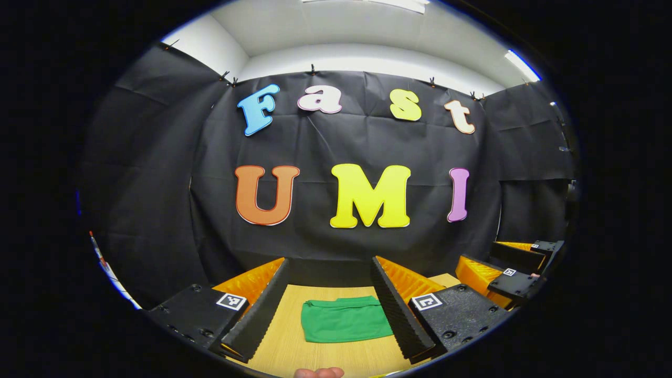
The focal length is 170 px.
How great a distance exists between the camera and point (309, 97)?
0.645 m

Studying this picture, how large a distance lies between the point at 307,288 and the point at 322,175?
1.831 ft

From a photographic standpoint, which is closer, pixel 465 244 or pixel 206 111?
pixel 206 111

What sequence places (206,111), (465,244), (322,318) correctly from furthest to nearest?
1. (465,244)
2. (206,111)
3. (322,318)

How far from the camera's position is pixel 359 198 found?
0.654 m

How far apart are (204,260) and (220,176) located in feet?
1.535

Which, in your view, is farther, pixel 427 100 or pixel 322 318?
pixel 427 100

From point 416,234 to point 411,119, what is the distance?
0.589 meters

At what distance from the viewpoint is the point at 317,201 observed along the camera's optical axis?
654mm

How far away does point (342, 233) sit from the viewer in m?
0.642

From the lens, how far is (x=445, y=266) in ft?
2.096

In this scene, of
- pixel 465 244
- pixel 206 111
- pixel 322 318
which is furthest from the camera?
pixel 465 244

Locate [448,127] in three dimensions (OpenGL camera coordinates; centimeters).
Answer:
(57.9, 37.5, -64.6)

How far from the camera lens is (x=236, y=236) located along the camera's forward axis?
2.098 ft

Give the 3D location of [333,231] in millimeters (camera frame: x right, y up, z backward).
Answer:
(-3, -173, -643)

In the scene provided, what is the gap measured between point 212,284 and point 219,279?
6.6 centimetres

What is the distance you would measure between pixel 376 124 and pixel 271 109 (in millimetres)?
481

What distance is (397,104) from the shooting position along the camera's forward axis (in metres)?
0.653

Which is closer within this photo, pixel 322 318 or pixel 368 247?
pixel 322 318

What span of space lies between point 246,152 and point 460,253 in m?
1.193

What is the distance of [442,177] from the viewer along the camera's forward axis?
641mm

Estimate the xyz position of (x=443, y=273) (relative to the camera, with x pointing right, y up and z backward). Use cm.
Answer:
(57.1, -47.8, -64.1)

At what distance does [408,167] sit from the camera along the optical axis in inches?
25.85
